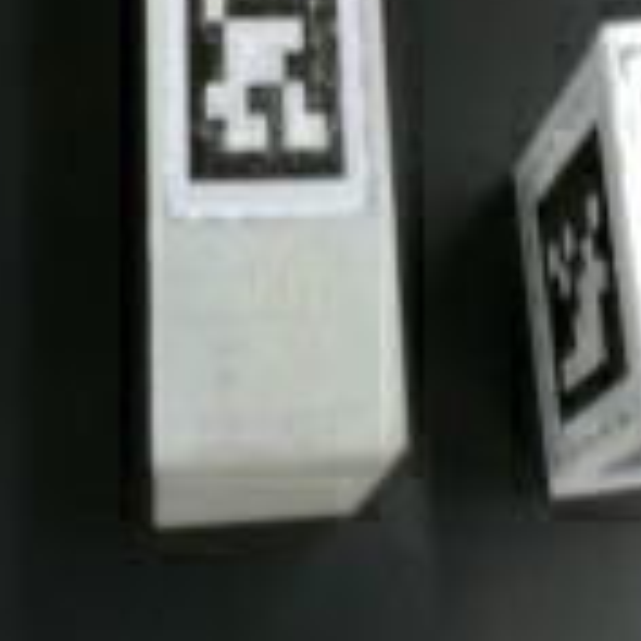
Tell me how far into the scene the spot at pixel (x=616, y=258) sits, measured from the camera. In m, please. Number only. 0.117
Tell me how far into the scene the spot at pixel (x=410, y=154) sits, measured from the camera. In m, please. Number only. 0.142
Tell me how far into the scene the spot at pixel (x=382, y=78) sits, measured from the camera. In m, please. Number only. 0.110
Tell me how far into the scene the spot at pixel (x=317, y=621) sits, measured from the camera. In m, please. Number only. 0.128
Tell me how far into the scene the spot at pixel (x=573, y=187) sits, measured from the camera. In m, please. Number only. 0.127
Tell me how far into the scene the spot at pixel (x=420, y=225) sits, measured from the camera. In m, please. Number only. 0.141
